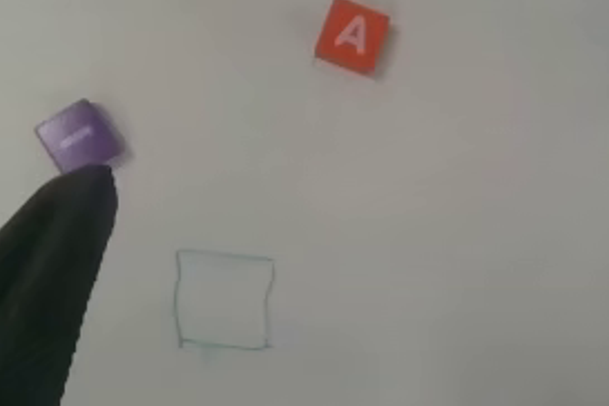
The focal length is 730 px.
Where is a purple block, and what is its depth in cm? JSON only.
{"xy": [79, 137], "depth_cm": 35.6}
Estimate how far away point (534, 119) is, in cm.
38.2
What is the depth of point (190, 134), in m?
0.38
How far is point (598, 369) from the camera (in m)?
0.39
